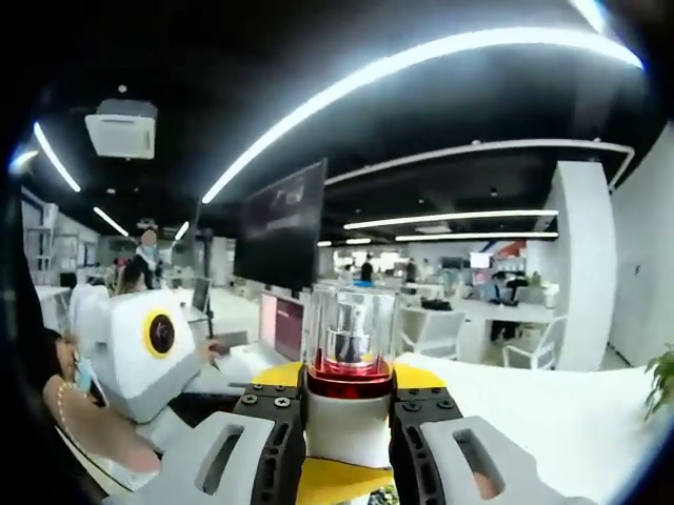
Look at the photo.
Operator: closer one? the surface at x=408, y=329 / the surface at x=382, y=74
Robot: the surface at x=382, y=74
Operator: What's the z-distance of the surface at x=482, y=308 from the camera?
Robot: 2.48 m
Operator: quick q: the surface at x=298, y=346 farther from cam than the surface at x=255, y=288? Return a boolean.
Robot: false
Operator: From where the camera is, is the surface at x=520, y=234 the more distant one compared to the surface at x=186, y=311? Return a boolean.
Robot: true
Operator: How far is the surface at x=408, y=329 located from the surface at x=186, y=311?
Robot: 2.40 m
